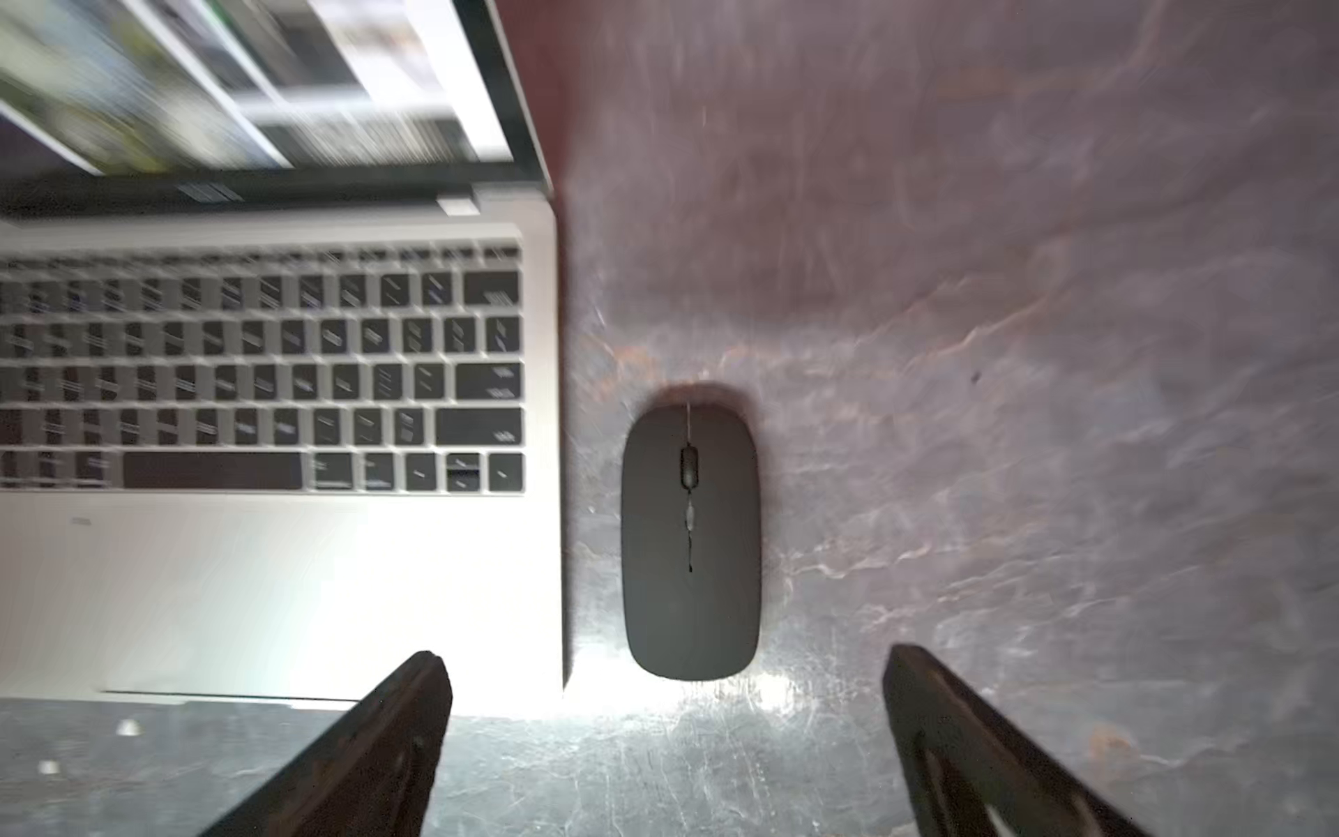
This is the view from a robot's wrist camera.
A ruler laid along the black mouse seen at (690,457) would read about 11.0 cm.
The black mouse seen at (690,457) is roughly 5.9 cm across.
